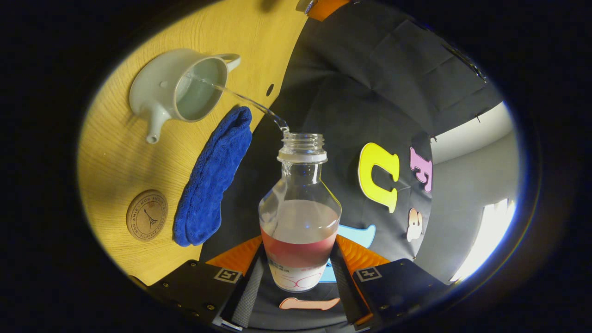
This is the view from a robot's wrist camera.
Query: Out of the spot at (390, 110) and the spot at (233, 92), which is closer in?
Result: the spot at (233, 92)
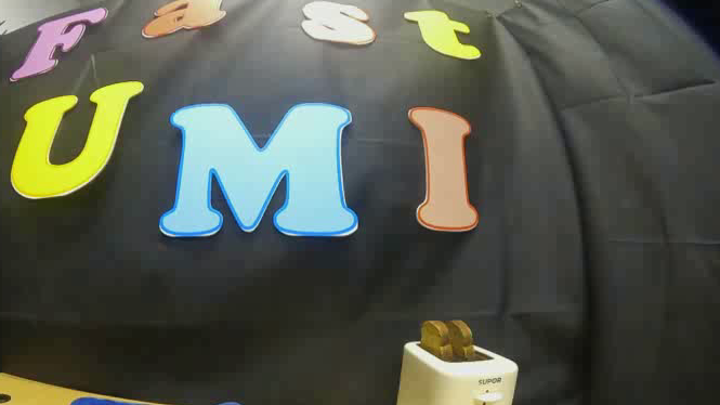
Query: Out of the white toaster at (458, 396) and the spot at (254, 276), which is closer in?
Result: the white toaster at (458, 396)
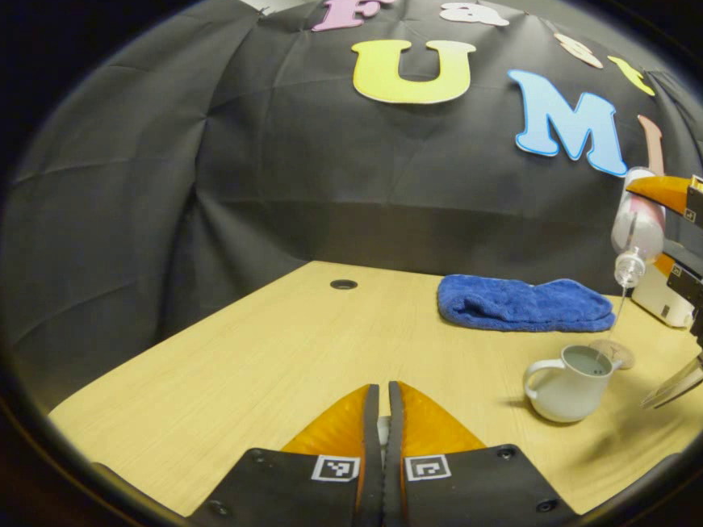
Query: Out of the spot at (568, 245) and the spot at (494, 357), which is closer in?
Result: the spot at (494, 357)
